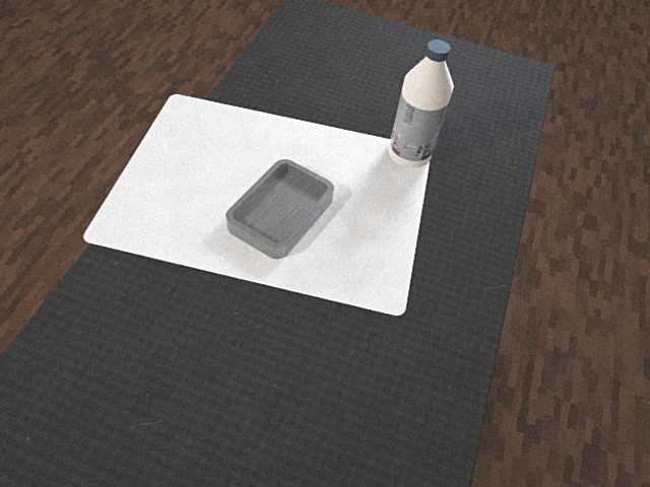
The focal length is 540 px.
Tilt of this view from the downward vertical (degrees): 36
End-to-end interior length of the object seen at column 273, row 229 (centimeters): 12.8
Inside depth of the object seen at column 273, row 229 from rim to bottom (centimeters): 1.7
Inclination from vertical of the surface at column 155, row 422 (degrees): 90
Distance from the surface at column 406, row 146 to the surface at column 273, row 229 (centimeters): 24.3
